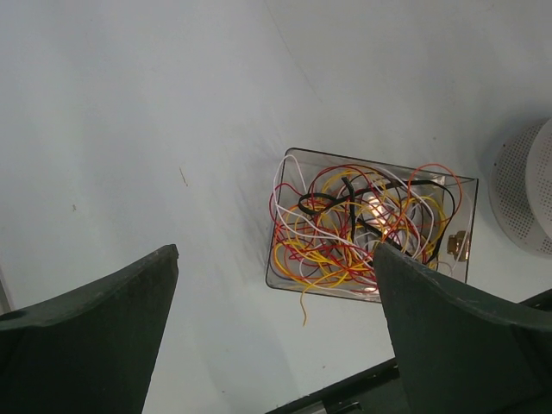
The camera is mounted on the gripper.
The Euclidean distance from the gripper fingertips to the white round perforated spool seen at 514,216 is 16.2 inches.
